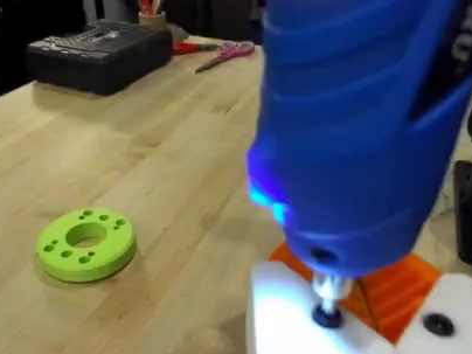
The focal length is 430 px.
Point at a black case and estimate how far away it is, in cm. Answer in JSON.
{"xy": [102, 53], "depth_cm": 70.5}
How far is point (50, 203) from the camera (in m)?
0.471
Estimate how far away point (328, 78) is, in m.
0.100
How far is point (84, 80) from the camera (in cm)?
71.0
